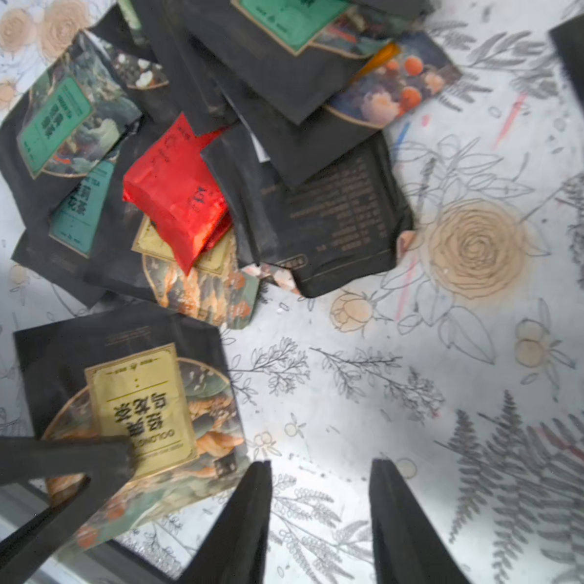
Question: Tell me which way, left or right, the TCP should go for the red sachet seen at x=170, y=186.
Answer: left

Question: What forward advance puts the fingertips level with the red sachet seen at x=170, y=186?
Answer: 86 mm

